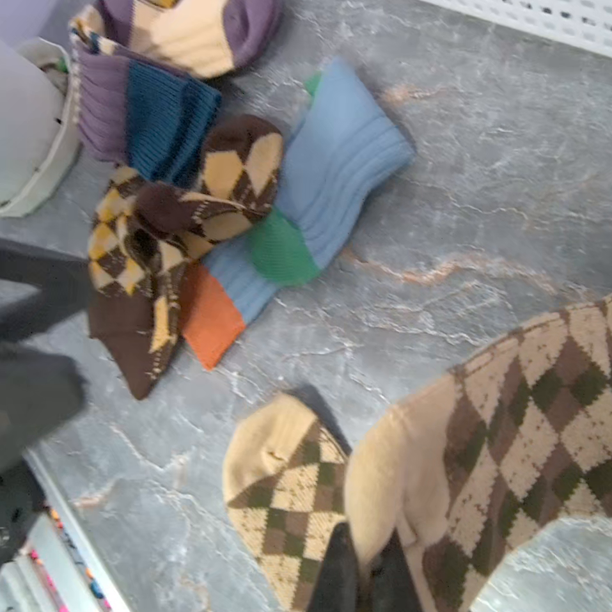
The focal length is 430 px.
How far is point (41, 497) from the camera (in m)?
0.315
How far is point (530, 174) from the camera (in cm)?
22.9
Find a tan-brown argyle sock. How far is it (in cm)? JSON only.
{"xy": [160, 225], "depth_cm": 22.4}
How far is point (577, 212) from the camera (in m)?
0.217
